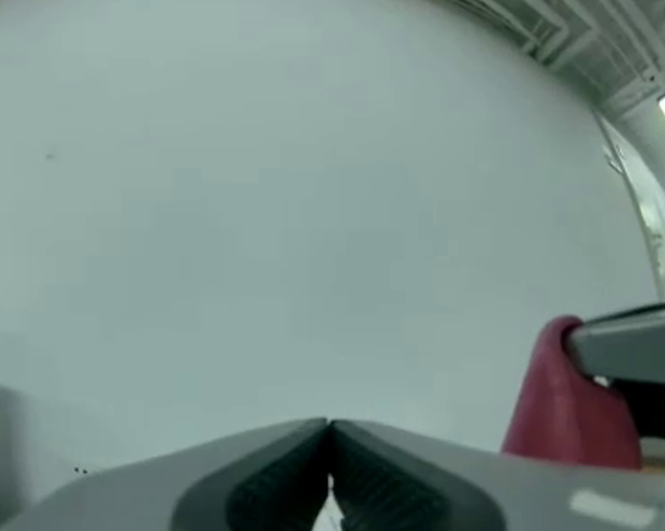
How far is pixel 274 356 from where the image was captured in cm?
43.3

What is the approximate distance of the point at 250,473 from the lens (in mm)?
60

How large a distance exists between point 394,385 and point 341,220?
1.106ft

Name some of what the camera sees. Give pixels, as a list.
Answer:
- cloth (569, 406)

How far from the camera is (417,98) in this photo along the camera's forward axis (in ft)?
2.557

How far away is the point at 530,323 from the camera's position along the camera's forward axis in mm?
630

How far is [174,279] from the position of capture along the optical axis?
0.424 meters

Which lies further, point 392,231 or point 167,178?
point 392,231

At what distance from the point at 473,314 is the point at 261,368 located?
46.9 cm

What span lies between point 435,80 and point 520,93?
66.4 centimetres

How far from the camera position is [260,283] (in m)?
0.465

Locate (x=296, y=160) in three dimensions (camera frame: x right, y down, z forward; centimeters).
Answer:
(-7.7, -22.7, 56.9)

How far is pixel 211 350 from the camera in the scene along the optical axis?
40.6cm

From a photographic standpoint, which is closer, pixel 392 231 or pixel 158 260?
pixel 158 260

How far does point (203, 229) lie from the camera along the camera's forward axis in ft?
1.528

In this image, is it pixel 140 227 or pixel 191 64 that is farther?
pixel 191 64

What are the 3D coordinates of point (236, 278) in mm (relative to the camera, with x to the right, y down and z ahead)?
(-166, 21, 456)

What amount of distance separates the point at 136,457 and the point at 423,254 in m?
0.659
